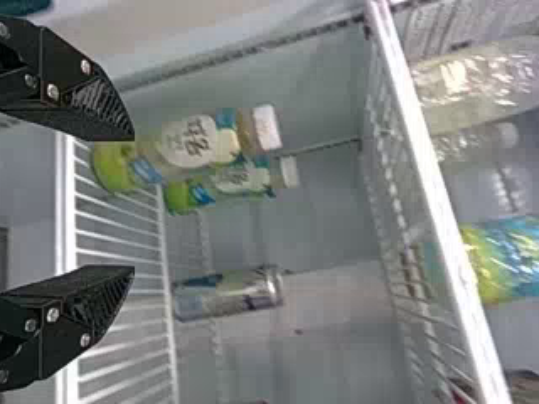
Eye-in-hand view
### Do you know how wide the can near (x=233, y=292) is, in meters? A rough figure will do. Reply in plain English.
Roughly 0.05 meters.

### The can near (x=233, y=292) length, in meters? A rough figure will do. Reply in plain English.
My estimate is 0.13 meters.

